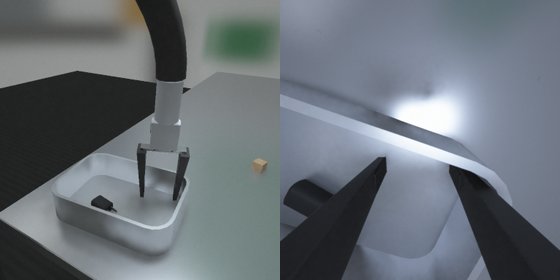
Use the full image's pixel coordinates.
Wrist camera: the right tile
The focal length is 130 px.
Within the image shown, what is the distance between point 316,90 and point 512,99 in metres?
0.20

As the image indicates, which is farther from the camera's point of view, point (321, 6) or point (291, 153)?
point (291, 153)

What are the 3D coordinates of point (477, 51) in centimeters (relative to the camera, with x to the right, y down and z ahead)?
(5.3, -8.2, 12.1)

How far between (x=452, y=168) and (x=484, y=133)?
0.05 metres

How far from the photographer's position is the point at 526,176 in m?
0.15

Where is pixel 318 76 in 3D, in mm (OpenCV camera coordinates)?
(-99, -62, 128)

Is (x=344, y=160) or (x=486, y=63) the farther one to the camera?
(x=344, y=160)

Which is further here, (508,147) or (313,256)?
(508,147)

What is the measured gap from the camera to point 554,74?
12.4 cm

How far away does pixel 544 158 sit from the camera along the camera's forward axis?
143 mm

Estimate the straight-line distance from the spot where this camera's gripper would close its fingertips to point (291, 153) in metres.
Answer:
0.14

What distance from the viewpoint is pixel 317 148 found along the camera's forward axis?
0.464ft

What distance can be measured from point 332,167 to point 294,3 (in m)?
0.15

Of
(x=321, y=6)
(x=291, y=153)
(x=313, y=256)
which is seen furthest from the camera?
(x=291, y=153)

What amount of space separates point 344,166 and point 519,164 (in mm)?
194

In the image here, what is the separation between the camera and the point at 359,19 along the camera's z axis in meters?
0.12

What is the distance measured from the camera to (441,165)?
14.4 centimetres

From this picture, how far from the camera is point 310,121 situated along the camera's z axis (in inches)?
5.31

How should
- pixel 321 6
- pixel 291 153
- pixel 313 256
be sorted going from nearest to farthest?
1. pixel 313 256
2. pixel 321 6
3. pixel 291 153

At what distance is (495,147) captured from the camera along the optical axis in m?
0.14

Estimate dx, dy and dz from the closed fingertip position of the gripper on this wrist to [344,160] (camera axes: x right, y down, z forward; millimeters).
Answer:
(-81, -3, 9)

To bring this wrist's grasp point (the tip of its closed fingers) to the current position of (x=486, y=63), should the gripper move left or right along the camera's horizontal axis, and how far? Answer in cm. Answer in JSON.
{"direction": "right", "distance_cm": 6.4}

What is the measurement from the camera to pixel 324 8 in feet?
0.38

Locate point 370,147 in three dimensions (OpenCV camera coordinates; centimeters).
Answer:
(-5.3, 0.8, 14.0)

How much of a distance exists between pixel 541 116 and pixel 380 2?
184 mm
